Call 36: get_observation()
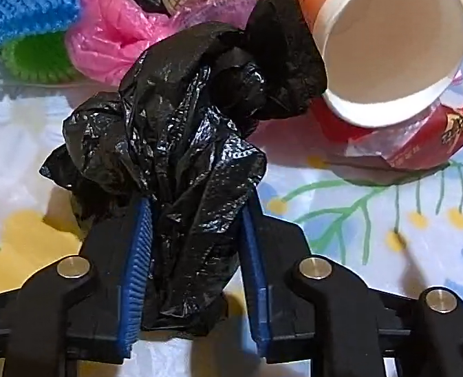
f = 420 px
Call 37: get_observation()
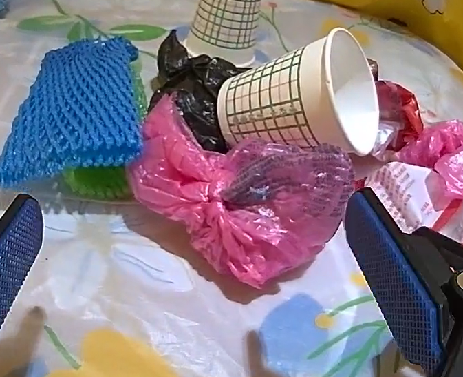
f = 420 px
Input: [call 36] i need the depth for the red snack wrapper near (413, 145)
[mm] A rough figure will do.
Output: 185mm.
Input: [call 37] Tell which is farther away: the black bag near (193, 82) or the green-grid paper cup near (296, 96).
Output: The black bag.
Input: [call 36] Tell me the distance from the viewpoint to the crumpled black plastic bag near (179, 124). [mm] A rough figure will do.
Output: 108mm.
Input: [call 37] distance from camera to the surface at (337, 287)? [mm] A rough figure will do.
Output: 213mm.
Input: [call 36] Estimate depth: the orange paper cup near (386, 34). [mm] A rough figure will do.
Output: 162mm.
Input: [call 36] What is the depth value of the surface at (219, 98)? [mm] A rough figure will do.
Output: 116mm.
